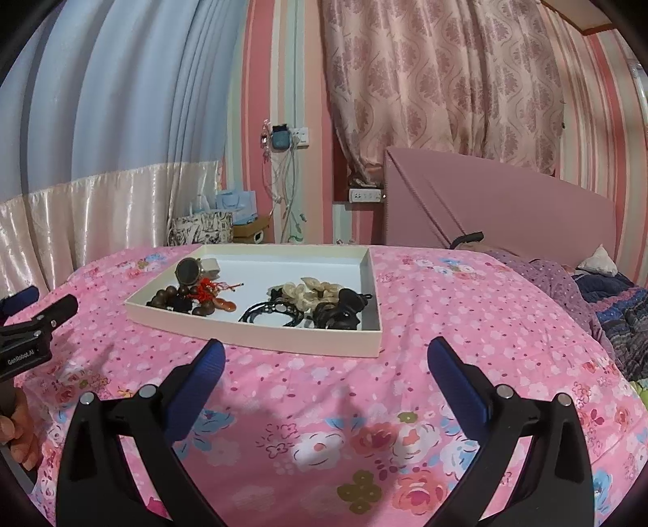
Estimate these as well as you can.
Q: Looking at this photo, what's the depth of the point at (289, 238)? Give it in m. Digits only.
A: 1.231
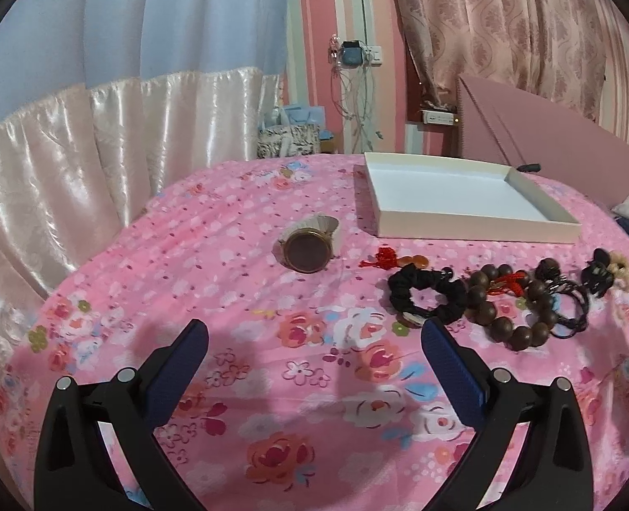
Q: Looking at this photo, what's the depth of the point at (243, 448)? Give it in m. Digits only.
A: 0.112
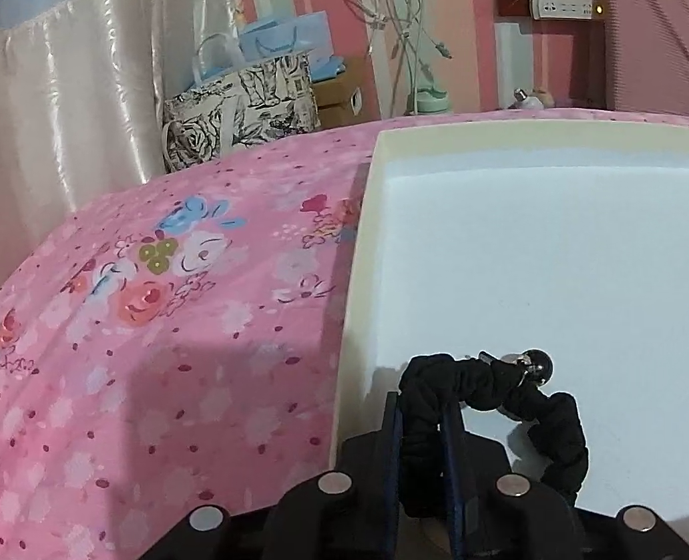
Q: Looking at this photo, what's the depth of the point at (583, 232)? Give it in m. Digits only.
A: 0.187
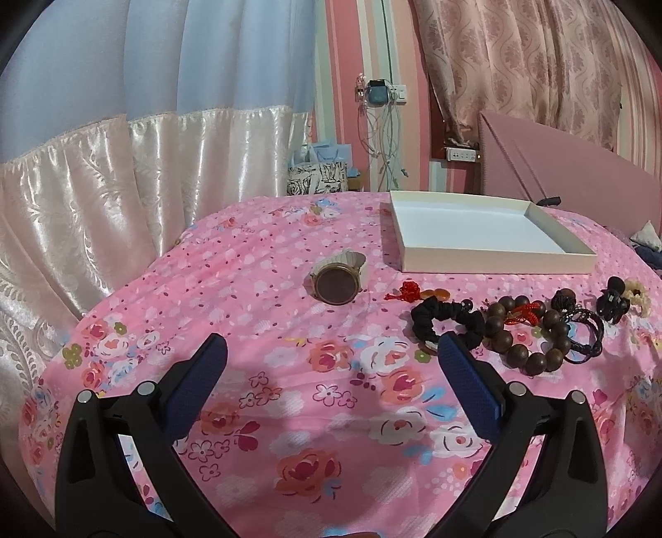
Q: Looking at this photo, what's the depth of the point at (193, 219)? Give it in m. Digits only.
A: 0.504
